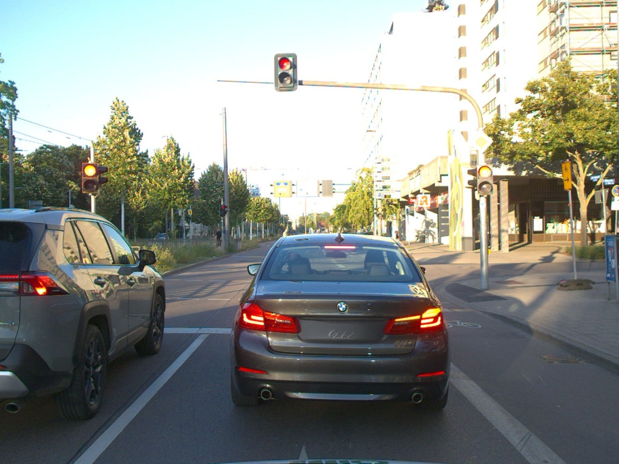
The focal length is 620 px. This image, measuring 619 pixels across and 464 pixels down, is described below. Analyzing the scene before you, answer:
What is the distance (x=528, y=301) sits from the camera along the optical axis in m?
13.0

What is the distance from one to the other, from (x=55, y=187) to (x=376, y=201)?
46.4m

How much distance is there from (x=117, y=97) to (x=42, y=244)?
23.0 m

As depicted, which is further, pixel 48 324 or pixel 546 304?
pixel 546 304

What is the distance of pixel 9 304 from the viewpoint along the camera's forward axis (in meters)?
4.23

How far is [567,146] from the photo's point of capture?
36.5m

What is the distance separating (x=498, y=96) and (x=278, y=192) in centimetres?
2702

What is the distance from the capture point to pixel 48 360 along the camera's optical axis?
4360mm

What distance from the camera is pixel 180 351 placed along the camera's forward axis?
7828mm

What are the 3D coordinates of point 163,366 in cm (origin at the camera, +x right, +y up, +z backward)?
(-166, -146, -712)

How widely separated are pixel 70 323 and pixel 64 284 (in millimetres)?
281

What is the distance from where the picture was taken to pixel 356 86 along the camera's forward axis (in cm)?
1665

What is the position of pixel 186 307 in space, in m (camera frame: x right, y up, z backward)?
(-2.45, -1.43, -12.43)

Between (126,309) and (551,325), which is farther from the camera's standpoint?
(551,325)

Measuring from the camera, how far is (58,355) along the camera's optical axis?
443cm

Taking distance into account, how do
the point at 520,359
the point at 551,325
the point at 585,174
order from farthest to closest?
the point at 585,174
the point at 551,325
the point at 520,359

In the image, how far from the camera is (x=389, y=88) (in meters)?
16.6

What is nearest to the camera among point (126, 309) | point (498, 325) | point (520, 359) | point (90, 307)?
point (90, 307)

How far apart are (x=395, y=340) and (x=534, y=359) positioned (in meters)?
3.84

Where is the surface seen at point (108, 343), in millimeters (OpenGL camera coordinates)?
(-1763, -931, -5488)

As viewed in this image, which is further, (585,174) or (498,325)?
(585,174)

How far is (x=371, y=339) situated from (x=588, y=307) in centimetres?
824

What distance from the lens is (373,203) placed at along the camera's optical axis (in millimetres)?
50642
